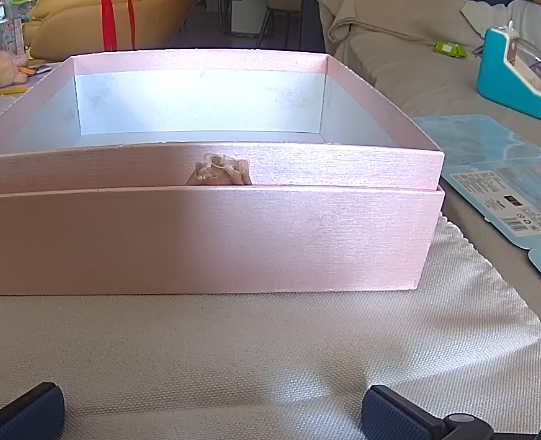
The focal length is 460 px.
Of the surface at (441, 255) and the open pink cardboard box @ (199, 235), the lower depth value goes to the open pink cardboard box @ (199, 235).
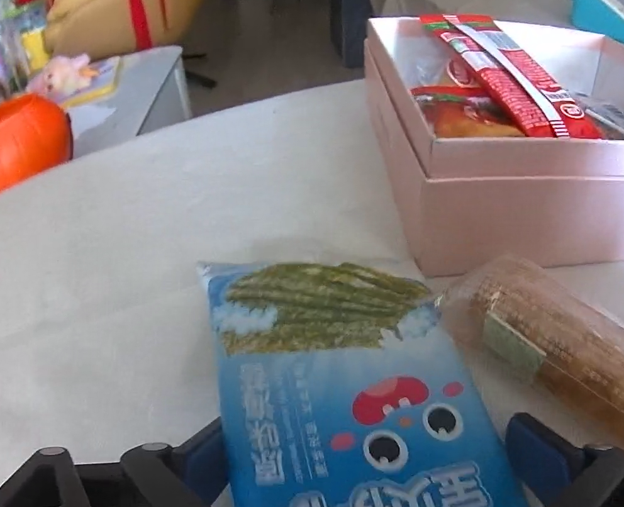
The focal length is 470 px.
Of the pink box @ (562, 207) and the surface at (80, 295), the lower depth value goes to the pink box @ (562, 207).
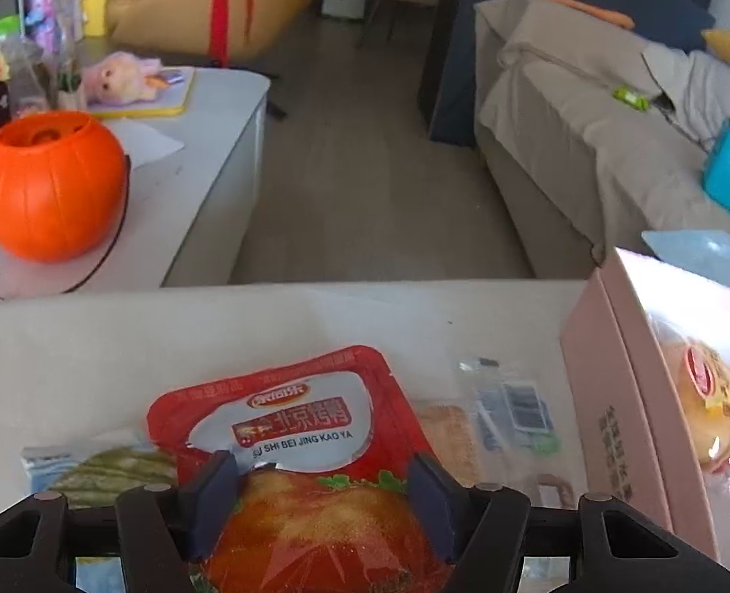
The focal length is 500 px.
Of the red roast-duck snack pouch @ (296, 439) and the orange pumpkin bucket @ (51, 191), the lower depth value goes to the red roast-duck snack pouch.
